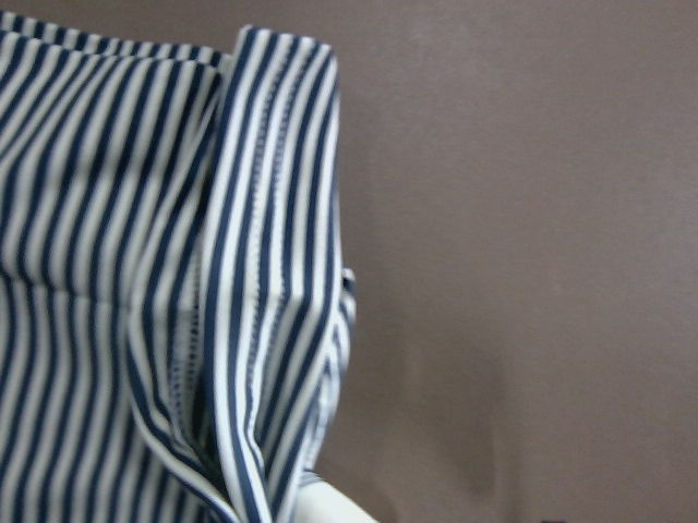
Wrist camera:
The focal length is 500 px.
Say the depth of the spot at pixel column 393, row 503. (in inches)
6.3 inches
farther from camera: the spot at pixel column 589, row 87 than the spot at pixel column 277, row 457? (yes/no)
Yes
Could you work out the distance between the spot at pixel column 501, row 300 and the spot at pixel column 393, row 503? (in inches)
3.0 inches
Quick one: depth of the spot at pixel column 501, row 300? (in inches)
6.8 inches
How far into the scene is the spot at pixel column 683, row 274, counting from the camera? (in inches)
7.5 inches
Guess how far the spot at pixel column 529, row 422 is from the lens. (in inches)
6.8 inches
